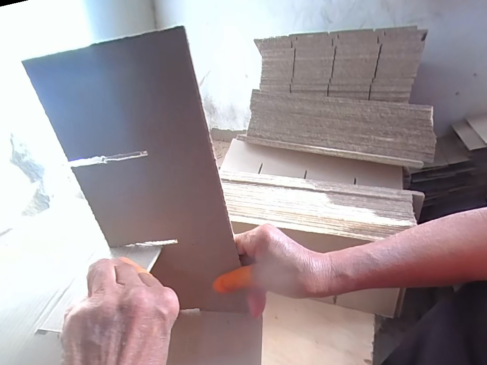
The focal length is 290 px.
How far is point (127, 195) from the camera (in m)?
0.27
